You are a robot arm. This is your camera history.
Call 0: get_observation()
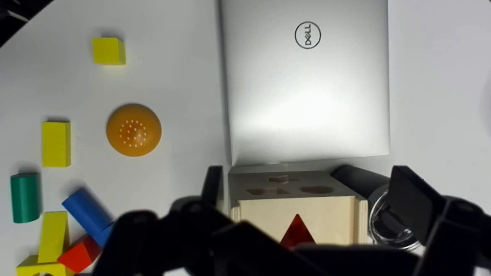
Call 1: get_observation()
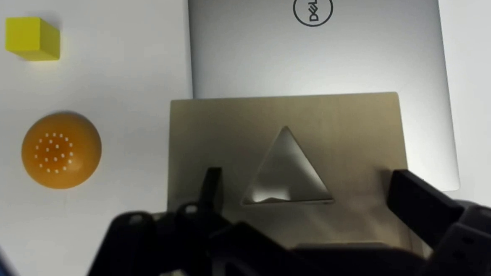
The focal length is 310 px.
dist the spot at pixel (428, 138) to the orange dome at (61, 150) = 0.319 metres.
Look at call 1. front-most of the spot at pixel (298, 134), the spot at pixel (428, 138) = The spot at pixel (298, 134).
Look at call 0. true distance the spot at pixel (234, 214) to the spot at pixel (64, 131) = 0.255 metres.
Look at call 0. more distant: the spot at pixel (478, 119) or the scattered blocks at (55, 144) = The spot at pixel (478, 119).
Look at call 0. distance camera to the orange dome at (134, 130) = 0.399 metres.
